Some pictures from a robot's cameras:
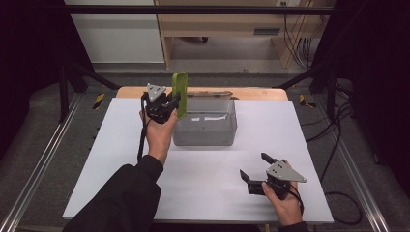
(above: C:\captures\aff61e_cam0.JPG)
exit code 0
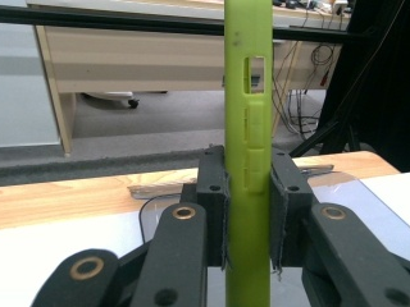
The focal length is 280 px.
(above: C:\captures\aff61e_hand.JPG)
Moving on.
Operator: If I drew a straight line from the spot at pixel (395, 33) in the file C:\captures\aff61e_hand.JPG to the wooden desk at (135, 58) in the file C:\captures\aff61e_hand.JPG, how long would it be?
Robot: 111.8 centimetres
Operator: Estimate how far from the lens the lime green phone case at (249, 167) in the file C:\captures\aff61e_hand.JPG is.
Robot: 8.9 centimetres
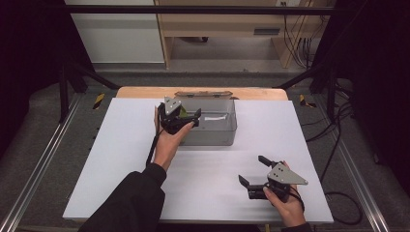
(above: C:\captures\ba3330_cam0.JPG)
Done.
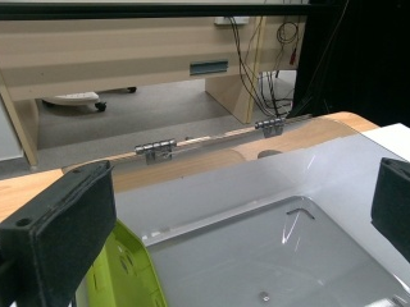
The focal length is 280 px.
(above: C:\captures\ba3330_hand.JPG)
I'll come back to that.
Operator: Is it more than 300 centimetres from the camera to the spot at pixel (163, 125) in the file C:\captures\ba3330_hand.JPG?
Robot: No
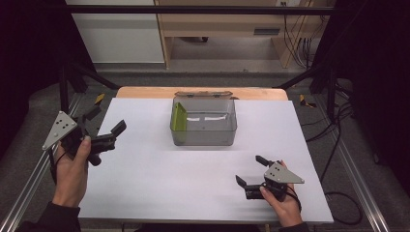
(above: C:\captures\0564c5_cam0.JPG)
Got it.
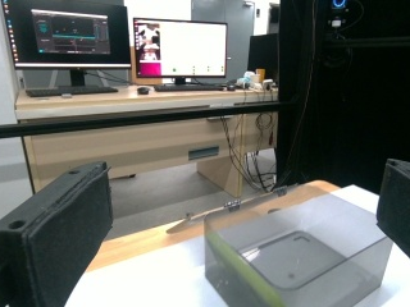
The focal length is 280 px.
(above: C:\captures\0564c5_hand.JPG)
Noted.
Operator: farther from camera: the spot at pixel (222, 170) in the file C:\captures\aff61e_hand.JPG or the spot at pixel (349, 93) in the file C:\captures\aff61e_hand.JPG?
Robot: The spot at pixel (349, 93) in the file C:\captures\aff61e_hand.JPG
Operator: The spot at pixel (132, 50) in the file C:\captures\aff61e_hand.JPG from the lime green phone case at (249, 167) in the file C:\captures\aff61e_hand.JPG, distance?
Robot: 128.3 centimetres
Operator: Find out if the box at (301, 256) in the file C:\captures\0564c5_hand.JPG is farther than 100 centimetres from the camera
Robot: No
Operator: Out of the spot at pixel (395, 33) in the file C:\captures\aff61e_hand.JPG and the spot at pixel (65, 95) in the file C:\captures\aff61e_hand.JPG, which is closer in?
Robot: The spot at pixel (395, 33) in the file C:\captures\aff61e_hand.JPG
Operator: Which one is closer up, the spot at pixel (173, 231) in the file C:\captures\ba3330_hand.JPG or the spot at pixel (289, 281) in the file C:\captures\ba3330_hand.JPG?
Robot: The spot at pixel (289, 281) in the file C:\captures\ba3330_hand.JPG
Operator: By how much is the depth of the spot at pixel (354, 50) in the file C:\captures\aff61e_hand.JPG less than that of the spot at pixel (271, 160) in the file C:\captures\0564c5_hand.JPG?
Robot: 134.2 centimetres
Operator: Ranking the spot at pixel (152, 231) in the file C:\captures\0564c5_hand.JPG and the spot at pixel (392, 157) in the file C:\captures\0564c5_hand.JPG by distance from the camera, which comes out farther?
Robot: The spot at pixel (392, 157) in the file C:\captures\0564c5_hand.JPG
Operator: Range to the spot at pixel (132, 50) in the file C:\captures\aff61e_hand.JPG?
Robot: 123.8 centimetres
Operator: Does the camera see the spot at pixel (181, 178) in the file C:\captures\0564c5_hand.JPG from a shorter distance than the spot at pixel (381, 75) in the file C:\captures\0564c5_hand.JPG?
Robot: No
